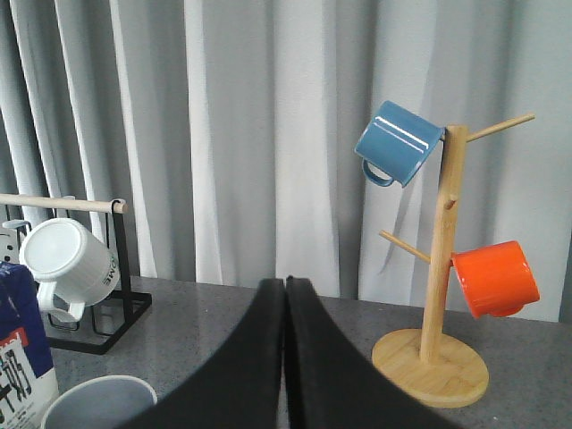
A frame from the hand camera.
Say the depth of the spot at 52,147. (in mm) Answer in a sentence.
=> The distance between the lens and the spot at 52,147 is 715 mm.
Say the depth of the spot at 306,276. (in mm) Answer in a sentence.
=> The distance between the lens and the spot at 306,276 is 702 mm.
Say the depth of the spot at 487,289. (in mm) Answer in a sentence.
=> The distance between the lens and the spot at 487,289 is 458 mm.
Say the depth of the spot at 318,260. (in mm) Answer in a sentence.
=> The distance between the lens and the spot at 318,260 is 684 mm.
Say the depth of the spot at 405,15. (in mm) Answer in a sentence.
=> The distance between the lens and the spot at 405,15 is 543 mm.
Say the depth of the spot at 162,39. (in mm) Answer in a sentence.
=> The distance between the lens and the spot at 162,39 is 654 mm.
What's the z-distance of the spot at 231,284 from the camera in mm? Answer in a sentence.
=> The spot at 231,284 sits 742 mm from the camera.
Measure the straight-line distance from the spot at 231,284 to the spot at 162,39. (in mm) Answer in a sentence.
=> The direct distance between the spot at 231,284 and the spot at 162,39 works out to 399 mm.
